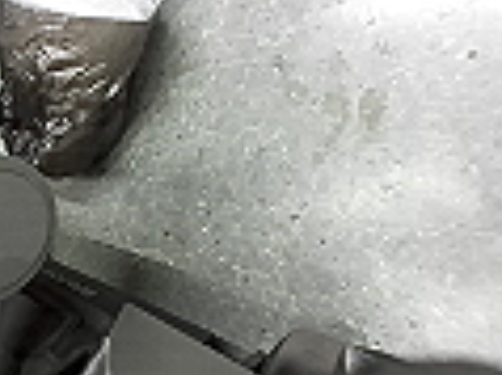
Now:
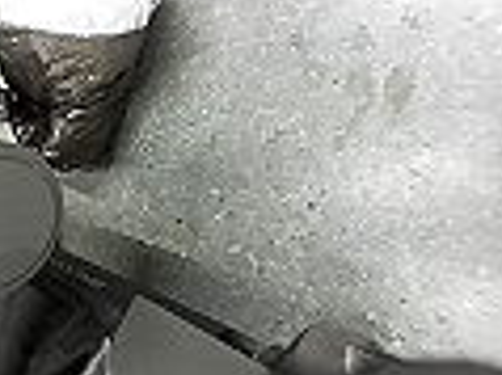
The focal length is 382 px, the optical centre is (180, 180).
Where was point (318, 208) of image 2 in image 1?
[298, 220]
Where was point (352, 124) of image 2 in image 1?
[329, 141]
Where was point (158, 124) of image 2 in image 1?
[149, 138]
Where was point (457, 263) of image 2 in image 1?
[426, 271]
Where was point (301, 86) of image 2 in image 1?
[283, 105]
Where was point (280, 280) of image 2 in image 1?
[264, 288]
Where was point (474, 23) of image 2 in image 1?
[437, 51]
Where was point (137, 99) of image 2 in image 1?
[129, 112]
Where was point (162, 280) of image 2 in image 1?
[151, 289]
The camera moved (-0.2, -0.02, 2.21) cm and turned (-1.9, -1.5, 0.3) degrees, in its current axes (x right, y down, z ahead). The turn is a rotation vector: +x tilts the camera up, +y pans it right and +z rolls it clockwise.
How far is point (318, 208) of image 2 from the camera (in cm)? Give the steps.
In image 1: (298, 220)
Lens distortion: small
Corrected for the turn = (298, 220) rotated by (1.9, 1.5, -0.3) degrees = (309, 207)
Disparity in x = 309 - 318 = -9 px, too small to triangulate
Depth by eye ~ 43.8 cm
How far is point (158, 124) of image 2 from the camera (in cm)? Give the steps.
In image 1: (149, 138)
Lens distortion: small
Corrected for the turn = (149, 138) rotated by (1.9, 1.5, -0.3) degrees = (159, 125)
Disparity in x = 159 - 158 = 1 px, too small to triangulate
Depth by eye ~ 58.7 cm
